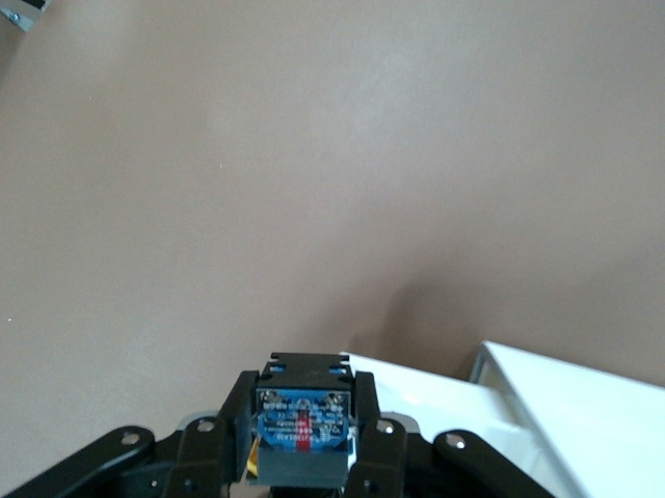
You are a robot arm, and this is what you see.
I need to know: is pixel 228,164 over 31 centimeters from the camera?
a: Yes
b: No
a
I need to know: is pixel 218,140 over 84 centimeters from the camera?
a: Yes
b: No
b
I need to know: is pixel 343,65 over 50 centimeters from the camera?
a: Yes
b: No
b
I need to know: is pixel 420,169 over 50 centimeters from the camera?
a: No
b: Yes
a
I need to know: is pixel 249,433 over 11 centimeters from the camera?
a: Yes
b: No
a
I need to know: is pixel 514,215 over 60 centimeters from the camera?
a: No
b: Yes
a
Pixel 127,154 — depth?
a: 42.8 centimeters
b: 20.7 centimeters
a
